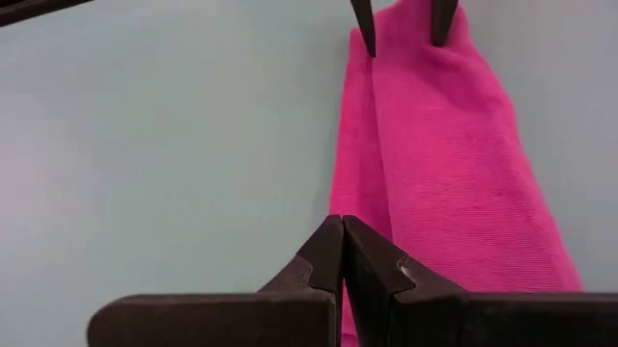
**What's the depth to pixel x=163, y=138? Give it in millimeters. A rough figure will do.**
That's 221mm.

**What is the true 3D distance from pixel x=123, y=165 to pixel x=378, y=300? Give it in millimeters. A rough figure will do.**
roughly 208mm

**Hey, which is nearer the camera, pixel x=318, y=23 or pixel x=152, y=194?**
Closer: pixel x=152, y=194

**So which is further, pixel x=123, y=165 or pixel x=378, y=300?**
Pixel x=123, y=165 sits farther back.

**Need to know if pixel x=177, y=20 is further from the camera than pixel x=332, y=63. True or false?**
true

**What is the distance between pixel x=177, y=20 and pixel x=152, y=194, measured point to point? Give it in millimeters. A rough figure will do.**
Around 223mm, point to point.

